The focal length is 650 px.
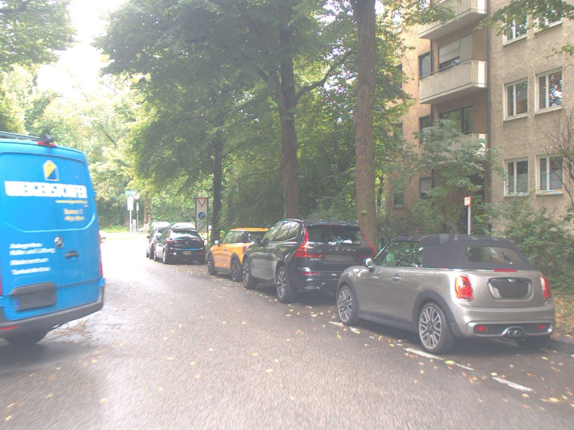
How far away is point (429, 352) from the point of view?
26.4 ft

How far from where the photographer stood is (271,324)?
32.8 feet

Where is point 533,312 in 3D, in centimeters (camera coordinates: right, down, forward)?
(300, 113, 788)

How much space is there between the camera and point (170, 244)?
26773mm

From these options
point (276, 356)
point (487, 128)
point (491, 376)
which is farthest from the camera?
point (487, 128)

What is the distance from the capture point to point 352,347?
8.26 meters

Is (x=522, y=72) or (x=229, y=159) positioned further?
(x=229, y=159)

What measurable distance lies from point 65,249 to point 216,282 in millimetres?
10095

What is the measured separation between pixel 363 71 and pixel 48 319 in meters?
12.2

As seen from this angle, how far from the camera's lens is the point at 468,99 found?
89.4ft

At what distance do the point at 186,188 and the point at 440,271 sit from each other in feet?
92.4

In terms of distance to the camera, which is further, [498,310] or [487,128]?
[487,128]

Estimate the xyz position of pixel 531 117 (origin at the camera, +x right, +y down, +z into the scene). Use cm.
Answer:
(889, -340, 2359)

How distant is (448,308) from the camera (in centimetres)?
780

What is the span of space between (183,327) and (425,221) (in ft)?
37.7

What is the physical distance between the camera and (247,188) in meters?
28.4

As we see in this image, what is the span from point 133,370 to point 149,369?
0.19 metres

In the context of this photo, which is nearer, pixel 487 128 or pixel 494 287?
pixel 494 287

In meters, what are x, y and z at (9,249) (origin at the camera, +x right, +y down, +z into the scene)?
(-2.69, 0.31, 6.36)

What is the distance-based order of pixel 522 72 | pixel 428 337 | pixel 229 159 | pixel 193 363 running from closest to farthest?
pixel 193 363
pixel 428 337
pixel 522 72
pixel 229 159

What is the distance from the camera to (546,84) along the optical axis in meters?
23.3

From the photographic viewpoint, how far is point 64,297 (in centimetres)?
708

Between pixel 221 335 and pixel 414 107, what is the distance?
24.4m
